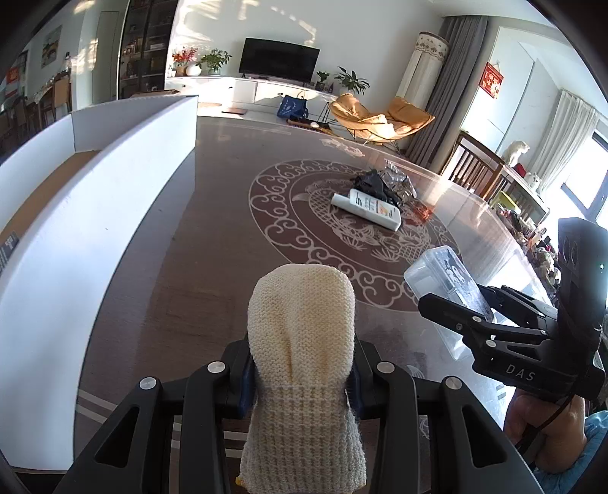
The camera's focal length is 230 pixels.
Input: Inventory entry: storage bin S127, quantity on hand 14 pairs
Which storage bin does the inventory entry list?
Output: Bin S127
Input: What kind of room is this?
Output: It looks like a bright living room with a television against the far wall.
Input: The cream knitted glove at x=302, y=342 is how far from the camera? I need it in cm. A rough figure will do.
Output: 8 centimetres
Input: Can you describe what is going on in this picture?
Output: A black gripper holds a cream knitted item above a shiny brown surface with a circular pattern. A white open box is on the left, and a second black gripper on the right holds something clear, with a person's hand behind it. A television, plants and a tan lounge chair are in the background.
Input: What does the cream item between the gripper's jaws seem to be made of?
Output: Knitted fabric
Input: What's the as-the-crow-flies distance from the cream knitted glove at x=302, y=342 to the point at x=449, y=192? I need it in cm. A rough figure will do.
Output: 69 centimetres
